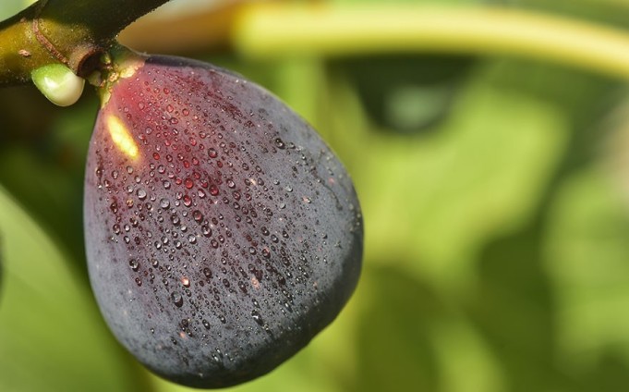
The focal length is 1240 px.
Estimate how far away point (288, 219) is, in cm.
18.7
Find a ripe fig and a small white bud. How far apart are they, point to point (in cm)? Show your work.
Ripe fig: at (214, 221), depth: about 18.4 cm
Small white bud: at (58, 84), depth: about 17.5 cm
Gap across the image: about 2.9 cm
Depth gap = 18.4 - 17.5 = 0.9 cm
Total distance = sqrt(gap across the image^2 + depth gap^2) = sqrt(2.9^2 + 0.9^2) = 3.0 cm
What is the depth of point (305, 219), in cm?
18.9
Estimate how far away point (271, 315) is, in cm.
18.9
